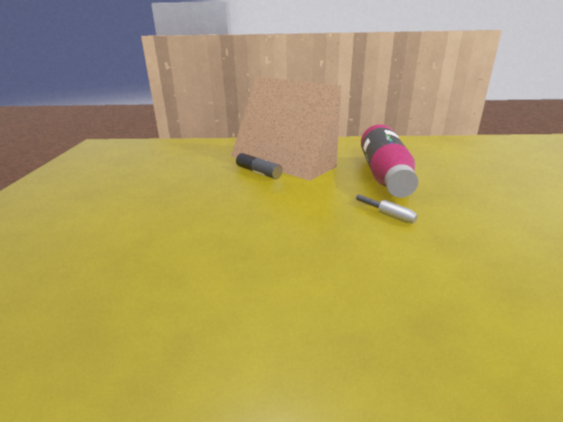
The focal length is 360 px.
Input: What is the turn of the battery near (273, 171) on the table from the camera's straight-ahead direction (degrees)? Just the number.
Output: 47
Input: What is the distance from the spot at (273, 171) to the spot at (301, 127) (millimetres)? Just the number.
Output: 69
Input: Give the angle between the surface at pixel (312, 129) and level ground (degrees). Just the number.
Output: 60
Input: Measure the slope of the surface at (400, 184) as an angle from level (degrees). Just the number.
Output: 90
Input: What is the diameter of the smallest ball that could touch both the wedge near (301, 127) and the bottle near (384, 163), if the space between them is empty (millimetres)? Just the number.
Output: 33
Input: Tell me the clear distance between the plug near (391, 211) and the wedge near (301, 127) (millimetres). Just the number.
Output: 74
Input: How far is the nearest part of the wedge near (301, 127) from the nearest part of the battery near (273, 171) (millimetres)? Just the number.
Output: 11
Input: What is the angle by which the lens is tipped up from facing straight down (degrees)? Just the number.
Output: 62
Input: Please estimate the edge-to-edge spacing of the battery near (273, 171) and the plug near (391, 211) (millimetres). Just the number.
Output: 104
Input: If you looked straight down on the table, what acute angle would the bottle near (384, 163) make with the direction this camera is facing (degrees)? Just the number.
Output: 4
